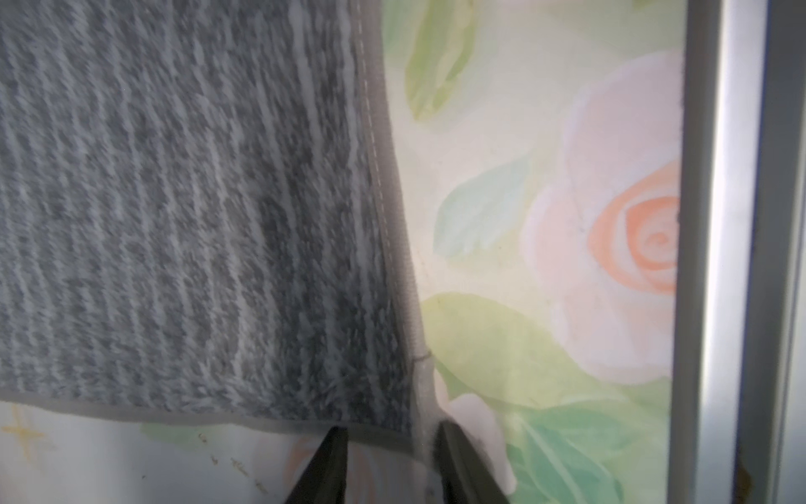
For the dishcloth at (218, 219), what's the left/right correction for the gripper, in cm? 5.8 left
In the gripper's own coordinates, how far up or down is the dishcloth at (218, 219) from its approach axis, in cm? 5.8 up
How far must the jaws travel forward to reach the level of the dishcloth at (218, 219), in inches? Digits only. 1.0
